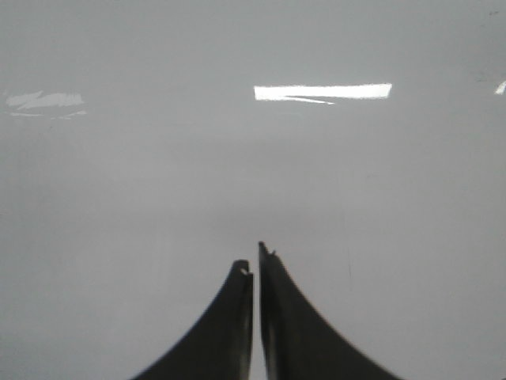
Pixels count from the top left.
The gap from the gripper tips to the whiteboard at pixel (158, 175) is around 29.5 cm.
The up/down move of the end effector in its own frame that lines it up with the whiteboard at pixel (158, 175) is 6.2 cm down.
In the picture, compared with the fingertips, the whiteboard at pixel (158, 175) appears higher.
